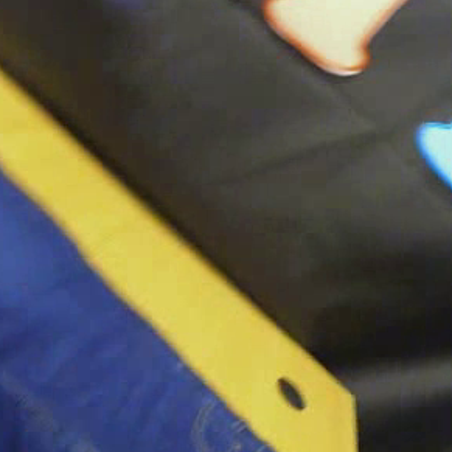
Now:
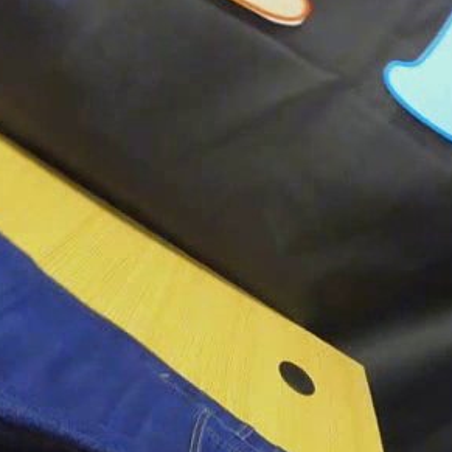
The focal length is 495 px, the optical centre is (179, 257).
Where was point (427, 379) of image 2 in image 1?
[409, 419]
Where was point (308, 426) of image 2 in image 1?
[296, 437]
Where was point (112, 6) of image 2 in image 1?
[184, 31]
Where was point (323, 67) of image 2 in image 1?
[366, 117]
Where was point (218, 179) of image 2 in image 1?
[251, 204]
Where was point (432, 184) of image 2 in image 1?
[446, 240]
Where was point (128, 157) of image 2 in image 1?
[174, 171]
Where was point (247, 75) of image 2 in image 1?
[296, 115]
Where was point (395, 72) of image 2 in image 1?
[430, 132]
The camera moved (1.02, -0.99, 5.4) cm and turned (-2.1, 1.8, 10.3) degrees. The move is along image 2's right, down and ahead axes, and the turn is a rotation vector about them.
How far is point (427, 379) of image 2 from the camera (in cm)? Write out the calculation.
Match in image 1: (409, 419)
Lens distortion: too large to triangulate
Depth by eye ≈ 75.8 cm
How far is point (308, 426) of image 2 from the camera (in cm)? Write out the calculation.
Match in image 1: (296, 437)
Lens distortion: too large to triangulate
Depth by eye ≈ 49.5 cm
